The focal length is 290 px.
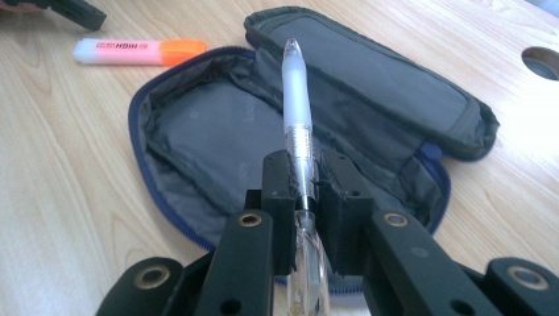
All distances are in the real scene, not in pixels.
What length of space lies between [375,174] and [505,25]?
0.877 feet

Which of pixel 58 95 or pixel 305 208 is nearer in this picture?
pixel 305 208

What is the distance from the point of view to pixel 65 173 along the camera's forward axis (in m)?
0.216

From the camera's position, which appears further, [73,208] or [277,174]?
[73,208]

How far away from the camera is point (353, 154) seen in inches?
8.71

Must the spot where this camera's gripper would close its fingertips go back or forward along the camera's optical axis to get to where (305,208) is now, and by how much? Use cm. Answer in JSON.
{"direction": "back", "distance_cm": 2.2}

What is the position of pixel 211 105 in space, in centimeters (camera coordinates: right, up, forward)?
(-5.6, 4.3, 23.7)

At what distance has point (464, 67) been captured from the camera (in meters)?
0.286

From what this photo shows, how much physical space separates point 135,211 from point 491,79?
1.118ft

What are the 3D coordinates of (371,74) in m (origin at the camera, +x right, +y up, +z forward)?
(0.074, 0.067, 0.229)

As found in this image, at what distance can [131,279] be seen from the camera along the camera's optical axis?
0.179 feet

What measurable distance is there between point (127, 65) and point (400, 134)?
251mm

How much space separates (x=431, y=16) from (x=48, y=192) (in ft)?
1.342

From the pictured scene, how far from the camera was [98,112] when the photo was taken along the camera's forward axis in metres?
0.245

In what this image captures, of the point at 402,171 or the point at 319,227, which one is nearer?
the point at 319,227

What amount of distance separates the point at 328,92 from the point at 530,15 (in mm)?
299

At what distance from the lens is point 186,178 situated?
20.2cm

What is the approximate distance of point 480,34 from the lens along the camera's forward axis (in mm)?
312

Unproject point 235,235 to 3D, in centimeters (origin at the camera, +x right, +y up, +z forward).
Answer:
(-1.0, -1.7, 6.4)

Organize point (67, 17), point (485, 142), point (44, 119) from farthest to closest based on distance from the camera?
point (67, 17)
point (44, 119)
point (485, 142)

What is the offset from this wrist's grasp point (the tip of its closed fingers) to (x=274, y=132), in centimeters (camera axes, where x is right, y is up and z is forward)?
(-1.2, 2.7, 11.9)

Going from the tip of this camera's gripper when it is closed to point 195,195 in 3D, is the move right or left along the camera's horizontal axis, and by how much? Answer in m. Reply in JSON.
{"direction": "left", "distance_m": 0.066}

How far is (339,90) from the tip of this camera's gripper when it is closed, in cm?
12.7

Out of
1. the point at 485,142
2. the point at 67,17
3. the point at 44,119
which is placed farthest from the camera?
the point at 67,17

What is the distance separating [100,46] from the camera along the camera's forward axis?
0.874 ft

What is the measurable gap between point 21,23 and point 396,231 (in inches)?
15.97

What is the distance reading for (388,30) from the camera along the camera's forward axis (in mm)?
310
